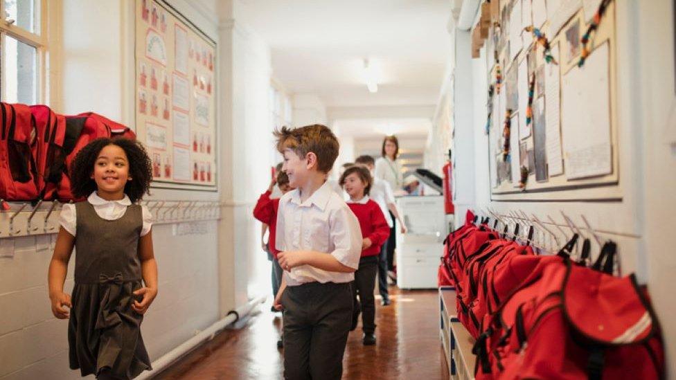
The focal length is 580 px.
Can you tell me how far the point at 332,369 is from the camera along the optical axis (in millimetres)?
2043

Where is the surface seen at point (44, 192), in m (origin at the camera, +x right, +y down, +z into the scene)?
(-1.15, 0.01, 2.27)

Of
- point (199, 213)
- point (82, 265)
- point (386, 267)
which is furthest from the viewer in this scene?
point (386, 267)

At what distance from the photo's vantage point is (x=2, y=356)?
215 centimetres

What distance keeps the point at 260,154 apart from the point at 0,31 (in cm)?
337

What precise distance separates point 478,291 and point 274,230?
1892mm

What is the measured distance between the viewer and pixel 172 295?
12.0 ft

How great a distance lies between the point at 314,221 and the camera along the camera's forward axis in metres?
2.08

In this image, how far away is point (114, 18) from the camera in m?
3.10

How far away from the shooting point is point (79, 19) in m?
3.04

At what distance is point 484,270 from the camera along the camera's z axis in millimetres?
1863

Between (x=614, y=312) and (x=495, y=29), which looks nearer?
(x=614, y=312)

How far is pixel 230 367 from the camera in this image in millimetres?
3422

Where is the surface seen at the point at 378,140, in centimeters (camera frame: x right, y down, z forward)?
(116, -141, 1659)

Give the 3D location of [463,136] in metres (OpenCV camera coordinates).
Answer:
(0.89, -0.38, 4.10)

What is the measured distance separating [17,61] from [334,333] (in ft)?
6.37

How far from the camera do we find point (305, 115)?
973cm

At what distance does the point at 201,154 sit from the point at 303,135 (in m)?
2.35

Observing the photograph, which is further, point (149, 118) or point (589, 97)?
point (149, 118)

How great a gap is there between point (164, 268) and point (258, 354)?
2.69 feet

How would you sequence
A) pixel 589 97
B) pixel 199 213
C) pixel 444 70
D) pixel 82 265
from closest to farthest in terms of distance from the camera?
pixel 589 97 < pixel 82 265 < pixel 199 213 < pixel 444 70

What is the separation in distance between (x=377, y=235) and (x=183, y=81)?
171 centimetres

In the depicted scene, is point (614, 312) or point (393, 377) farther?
point (393, 377)
